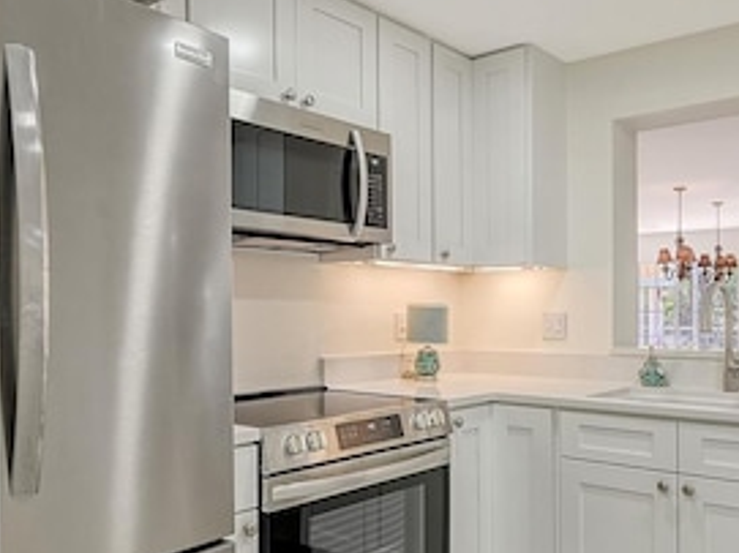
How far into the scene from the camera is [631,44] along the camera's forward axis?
3.07m

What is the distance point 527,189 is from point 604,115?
1.72 feet

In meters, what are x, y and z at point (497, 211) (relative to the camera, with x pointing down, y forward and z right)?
(-0.28, 3.18, 0.57)

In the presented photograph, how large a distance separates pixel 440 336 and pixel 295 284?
68cm

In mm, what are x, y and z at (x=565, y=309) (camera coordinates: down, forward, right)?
(152, 3278, 907)

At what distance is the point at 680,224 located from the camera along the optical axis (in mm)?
8938

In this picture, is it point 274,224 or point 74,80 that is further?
point 274,224

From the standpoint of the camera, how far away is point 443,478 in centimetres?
244

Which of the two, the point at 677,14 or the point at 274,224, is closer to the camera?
the point at 274,224

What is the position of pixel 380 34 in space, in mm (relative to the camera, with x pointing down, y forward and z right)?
(-908, 2845, 59)

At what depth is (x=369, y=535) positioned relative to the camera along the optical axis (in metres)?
2.22

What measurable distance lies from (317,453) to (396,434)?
328mm

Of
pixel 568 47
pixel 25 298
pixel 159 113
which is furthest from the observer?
pixel 568 47

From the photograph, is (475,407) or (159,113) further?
(475,407)

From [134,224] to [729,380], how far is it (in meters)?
2.31

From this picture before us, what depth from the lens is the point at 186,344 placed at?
1477 millimetres

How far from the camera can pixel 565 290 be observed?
10.8 feet

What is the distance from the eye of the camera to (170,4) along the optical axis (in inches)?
87.1

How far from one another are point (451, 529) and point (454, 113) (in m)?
1.71

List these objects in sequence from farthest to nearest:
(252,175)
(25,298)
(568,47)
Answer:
1. (568,47)
2. (252,175)
3. (25,298)

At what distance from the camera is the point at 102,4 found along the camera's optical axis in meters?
1.38

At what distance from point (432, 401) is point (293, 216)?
0.75 m

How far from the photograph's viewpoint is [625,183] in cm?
329
